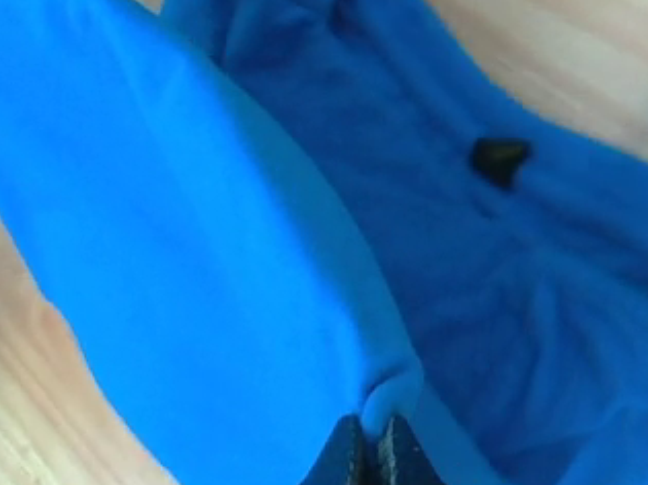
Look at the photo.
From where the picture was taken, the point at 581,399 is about 22.7cm away.
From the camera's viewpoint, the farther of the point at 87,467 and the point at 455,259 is the point at 87,467.
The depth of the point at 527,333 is 23.7cm.
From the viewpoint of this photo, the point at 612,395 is 22.1cm away.
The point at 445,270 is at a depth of 25.7cm.
